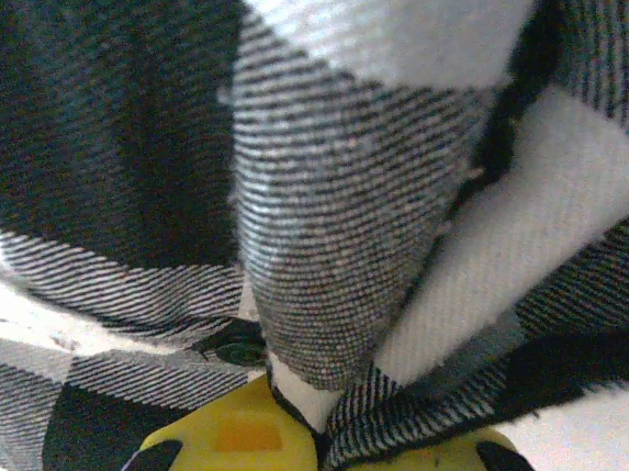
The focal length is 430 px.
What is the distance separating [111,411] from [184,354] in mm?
25

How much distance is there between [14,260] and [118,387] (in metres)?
0.034

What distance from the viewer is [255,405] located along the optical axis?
2.88 inches

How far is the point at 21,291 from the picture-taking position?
6.5 centimetres

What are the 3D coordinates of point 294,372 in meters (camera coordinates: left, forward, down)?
(0.003, 0.065, 0.021)

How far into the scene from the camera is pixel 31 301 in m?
0.066

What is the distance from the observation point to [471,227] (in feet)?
0.173

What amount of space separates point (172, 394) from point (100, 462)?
0.077 ft

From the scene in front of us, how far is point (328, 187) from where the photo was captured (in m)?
0.049

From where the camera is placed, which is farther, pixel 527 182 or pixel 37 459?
pixel 37 459

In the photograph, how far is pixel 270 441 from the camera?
0.069m

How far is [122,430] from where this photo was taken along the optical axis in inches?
3.42

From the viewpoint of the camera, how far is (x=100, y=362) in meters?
0.083

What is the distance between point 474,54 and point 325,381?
1.85 inches

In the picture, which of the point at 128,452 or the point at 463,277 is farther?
the point at 128,452

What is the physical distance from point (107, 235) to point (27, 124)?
1.7 cm

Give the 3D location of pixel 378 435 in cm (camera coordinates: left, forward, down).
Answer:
(-0.9, 6.0, 2.8)

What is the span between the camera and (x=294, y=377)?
66mm

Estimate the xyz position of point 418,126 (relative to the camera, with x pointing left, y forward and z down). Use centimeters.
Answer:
(-1.1, 4.6, -1.2)
